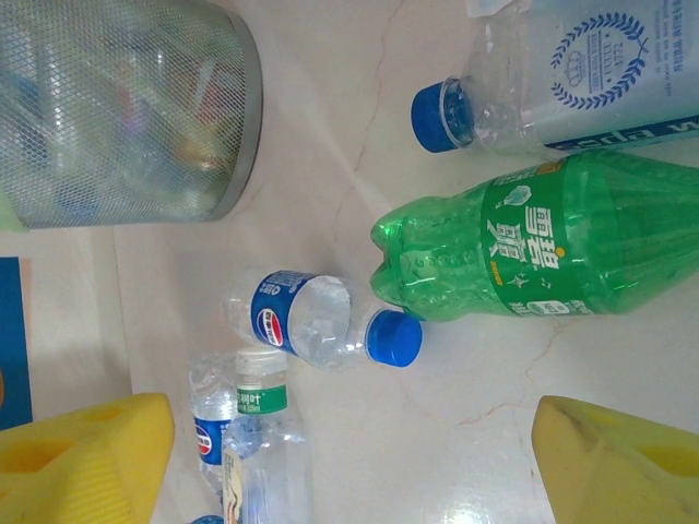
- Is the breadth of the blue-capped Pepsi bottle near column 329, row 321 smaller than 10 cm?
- yes
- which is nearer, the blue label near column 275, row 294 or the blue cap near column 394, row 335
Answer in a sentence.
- Measured from the camera, the closer of the blue label near column 275, row 294 and the blue cap near column 394, row 335 is the blue cap.
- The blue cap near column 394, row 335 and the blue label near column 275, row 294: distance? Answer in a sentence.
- The direct distance between the blue cap near column 394, row 335 and the blue label near column 275, row 294 works out to 9.0 cm.
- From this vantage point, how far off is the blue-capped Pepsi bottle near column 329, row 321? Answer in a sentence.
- The camera depth at the blue-capped Pepsi bottle near column 329, row 321 is 25.4 cm.
